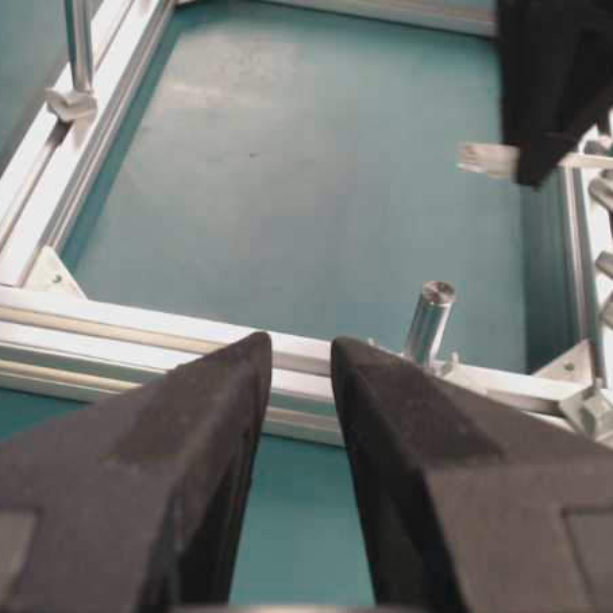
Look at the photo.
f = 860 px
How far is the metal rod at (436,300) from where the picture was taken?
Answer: Approximately 31.9 centimeters
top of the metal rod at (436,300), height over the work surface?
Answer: Approximately 6.6 centimeters
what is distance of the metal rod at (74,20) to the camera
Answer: Approximately 40.7 centimeters
